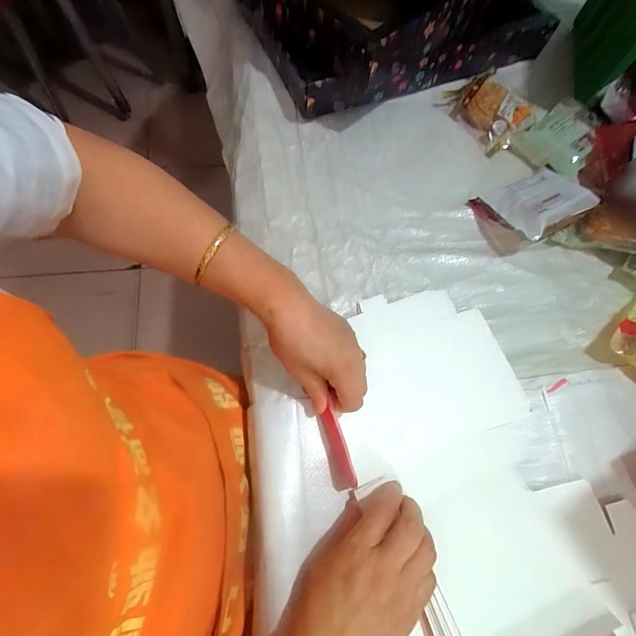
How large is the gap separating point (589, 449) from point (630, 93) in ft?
1.504

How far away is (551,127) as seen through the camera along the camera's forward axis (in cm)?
49.1

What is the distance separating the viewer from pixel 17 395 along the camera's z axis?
161 millimetres

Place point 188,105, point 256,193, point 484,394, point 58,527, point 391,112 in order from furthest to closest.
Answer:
point 188,105 > point 391,112 > point 256,193 > point 484,394 > point 58,527

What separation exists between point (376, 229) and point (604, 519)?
0.393 m

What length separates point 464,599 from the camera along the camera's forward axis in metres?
0.329

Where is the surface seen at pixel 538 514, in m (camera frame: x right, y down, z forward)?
(0.218, 0.194, 0.353)

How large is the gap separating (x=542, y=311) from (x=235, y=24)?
0.698 meters

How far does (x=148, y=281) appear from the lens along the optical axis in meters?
0.582

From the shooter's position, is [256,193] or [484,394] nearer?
[484,394]

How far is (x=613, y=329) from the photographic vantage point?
412mm

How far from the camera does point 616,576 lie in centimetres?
33.6

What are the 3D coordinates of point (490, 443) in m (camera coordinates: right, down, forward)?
(0.189, 0.137, 0.391)

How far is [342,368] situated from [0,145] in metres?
0.280

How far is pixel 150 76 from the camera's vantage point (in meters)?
1.555

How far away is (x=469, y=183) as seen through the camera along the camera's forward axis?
0.510 m

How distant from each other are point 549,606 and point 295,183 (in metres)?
0.529

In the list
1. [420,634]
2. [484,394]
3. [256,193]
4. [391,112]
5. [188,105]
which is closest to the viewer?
[420,634]

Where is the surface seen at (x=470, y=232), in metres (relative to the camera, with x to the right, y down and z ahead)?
(0.201, -0.112, 0.471)

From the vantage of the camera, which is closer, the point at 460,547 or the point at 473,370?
the point at 460,547

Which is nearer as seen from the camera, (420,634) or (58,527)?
(58,527)

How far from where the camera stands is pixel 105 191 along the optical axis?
0.282m

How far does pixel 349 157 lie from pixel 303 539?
1.542 feet
